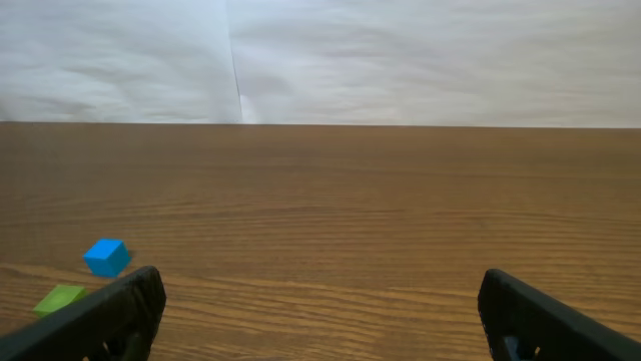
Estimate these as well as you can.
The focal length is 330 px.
(1) If this photo were rotated 90 degrees clockwise, would the green cube at (63, 295) end up nearer the bottom or top?
Solution: top
(2) Which way should the green cube at (63, 295) slide to reach the nearer side edge of the photo, left or right?
Solution: left
